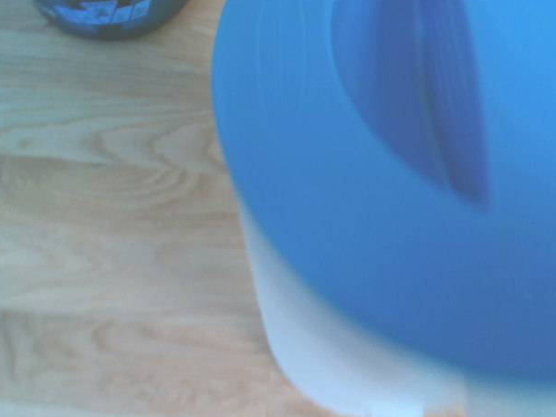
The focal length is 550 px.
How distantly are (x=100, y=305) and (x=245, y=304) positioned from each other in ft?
0.289

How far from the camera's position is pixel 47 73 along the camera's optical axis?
0.406m

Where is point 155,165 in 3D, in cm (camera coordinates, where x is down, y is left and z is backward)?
(-2.9, 8.4, -37.9)

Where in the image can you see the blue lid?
(400, 187)

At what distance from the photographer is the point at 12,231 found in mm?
359

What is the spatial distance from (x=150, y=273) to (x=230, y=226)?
59 mm

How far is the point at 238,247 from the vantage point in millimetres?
358

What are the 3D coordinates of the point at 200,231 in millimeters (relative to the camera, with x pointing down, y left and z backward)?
(15, 51, -362)

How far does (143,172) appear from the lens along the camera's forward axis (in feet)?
1.237

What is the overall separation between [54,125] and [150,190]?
0.086 meters

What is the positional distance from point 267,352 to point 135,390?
7.9 centimetres

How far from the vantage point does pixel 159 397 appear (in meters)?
0.322

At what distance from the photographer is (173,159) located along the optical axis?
381mm

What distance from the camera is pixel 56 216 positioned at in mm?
364

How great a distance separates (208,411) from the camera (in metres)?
0.320
